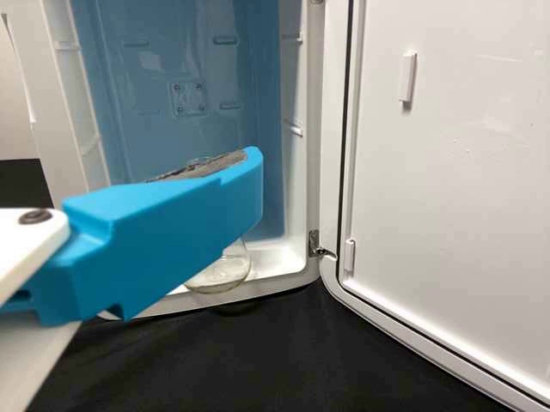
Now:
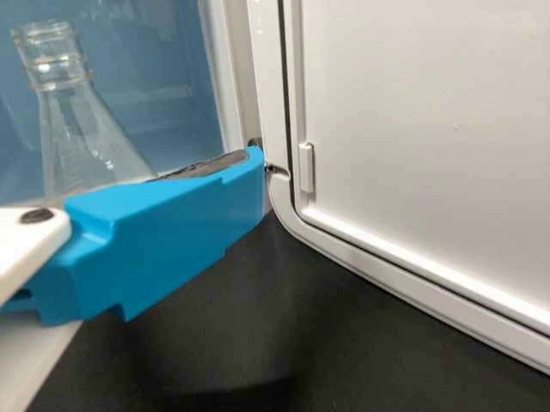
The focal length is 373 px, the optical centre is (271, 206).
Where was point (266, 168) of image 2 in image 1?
[319, 250]
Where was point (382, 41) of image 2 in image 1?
[403, 194]
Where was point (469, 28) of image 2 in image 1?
[449, 200]
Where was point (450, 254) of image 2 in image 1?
[442, 322]
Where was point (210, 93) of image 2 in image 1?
[279, 190]
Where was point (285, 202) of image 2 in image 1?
[332, 275]
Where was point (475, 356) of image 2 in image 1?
[457, 390]
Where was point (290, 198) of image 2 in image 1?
[335, 273]
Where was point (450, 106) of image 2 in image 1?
[440, 235]
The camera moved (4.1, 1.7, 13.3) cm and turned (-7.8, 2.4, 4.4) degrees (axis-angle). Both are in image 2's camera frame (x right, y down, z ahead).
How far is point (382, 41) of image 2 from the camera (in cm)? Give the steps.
In image 1: (403, 194)
Lens distortion: small
With the camera's turn undone = (403, 194) rotated by (7.8, -2.4, -4.4) degrees = (384, 134)
Parallax in y = 134 - 41 = 93 px
Pixels from centre = 134 - 206 = -72 px
Depth = (focal length * move down - pixels from centre * move ahead) / parallax = (373 * 1.7 - (-72) * 13.3) / 93 = (634.1 - (-957.6)) / 93 = 1591.7 / 93 = 17.1 cm
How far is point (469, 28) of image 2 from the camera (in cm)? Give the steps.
In image 1: (449, 200)
Lens distortion: small
With the camera's turn undone = (449, 200) rotated by (7.8, -2.4, -4.4) degrees = (430, 136)
Parallax in y = 136 - 28 = 108 px
Pixels from centre = 136 - 206 = -70 px
Depth = (focal length * move down - pixels from centre * move ahead) / parallax = (373 * 1.7 - (-70) * 13.3) / 108 = (634.1 - (-931)) / 108 = 1565.1 / 108 = 14.5 cm
